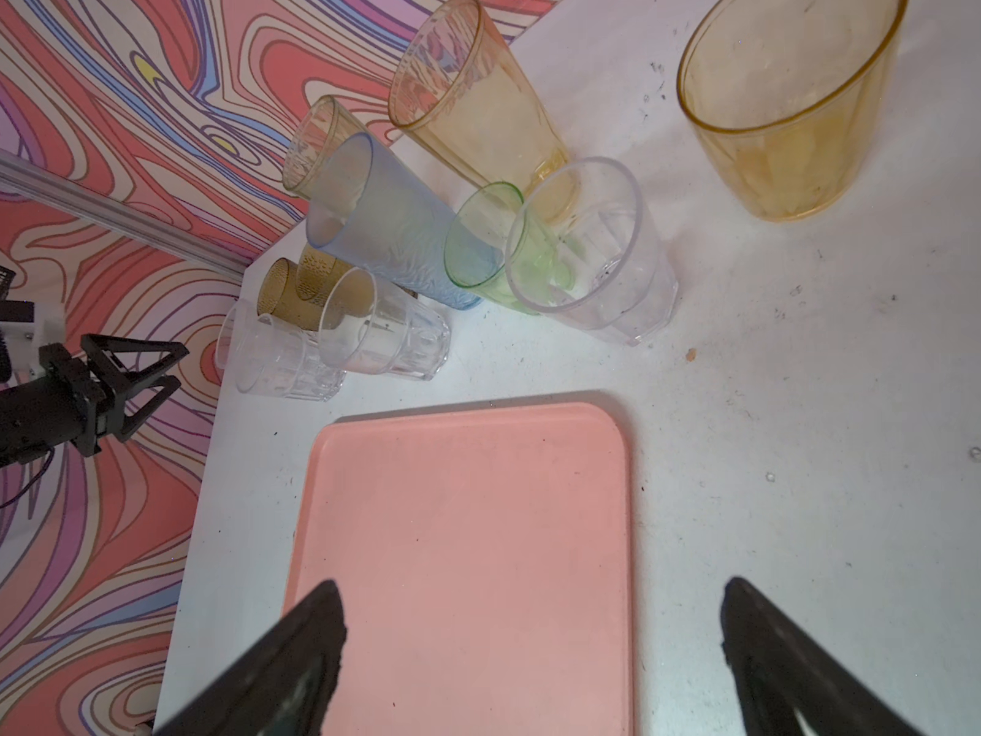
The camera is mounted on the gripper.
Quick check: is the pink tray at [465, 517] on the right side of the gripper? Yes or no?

No.

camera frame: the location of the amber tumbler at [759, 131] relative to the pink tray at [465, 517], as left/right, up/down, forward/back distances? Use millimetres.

145 mm to the right, 204 mm up, 153 mm back.

